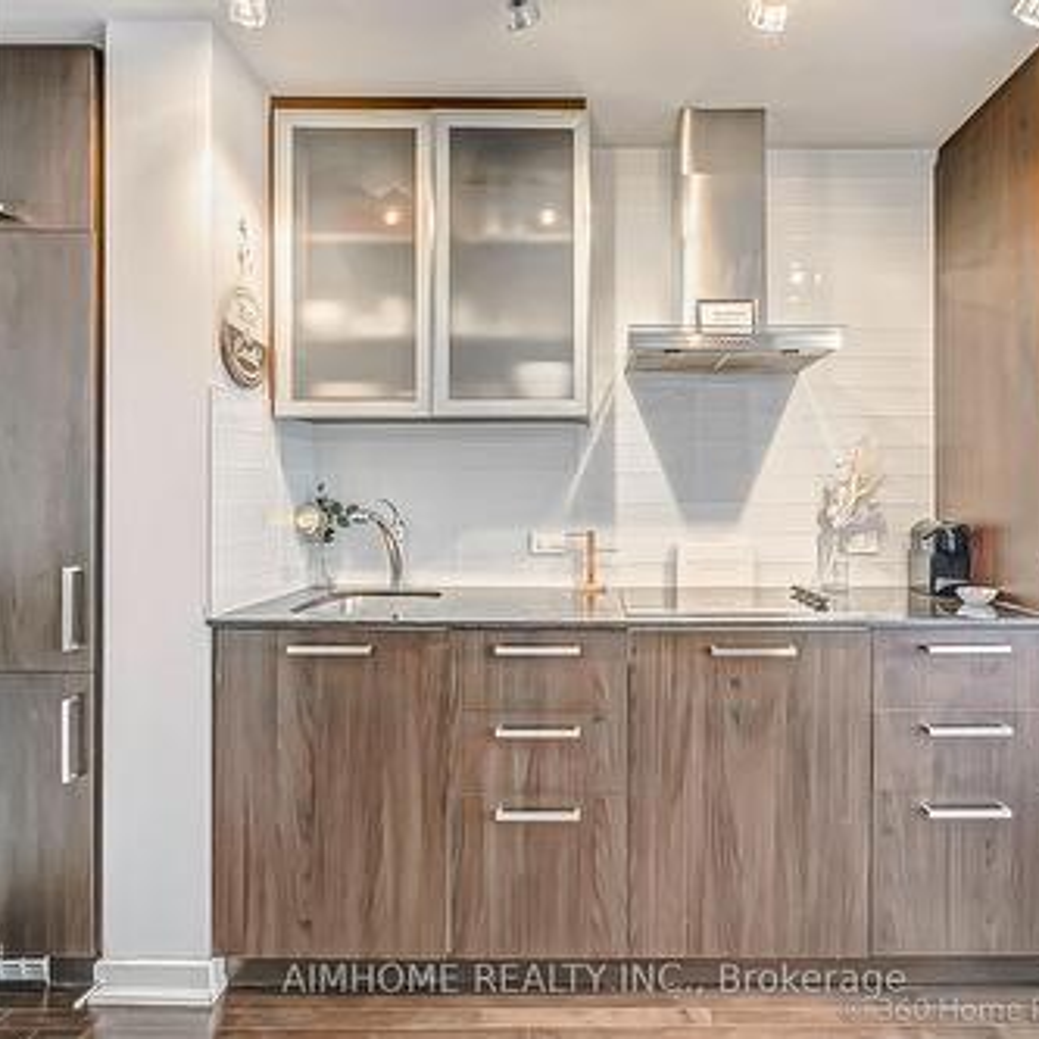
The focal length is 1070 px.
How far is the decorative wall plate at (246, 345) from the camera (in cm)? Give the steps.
Edges: (235, 288), (254, 390)
Real size ≈ 27.6 cm
Size in the image = √((254 - 235)² + (390 - 288)²) = 104 px
Distance from the camera = focal length × real size / size in the image = 1070 × 27.6 / 104 = 284.0 cm
